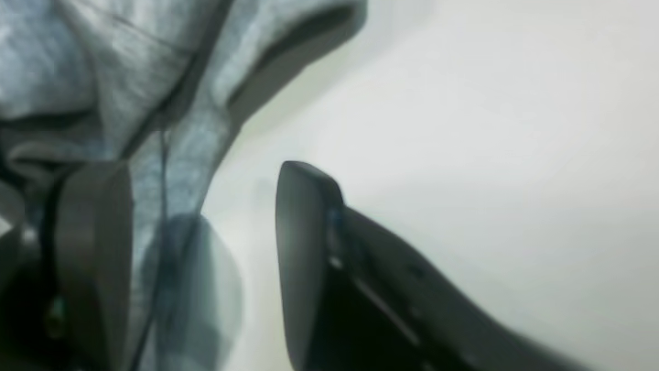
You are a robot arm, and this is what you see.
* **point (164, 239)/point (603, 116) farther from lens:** point (164, 239)
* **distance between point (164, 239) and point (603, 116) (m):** 0.11
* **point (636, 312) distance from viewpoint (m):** 0.11
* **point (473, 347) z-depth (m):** 0.06
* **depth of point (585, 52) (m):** 0.11
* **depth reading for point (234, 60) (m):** 0.12
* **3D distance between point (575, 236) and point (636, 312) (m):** 0.02
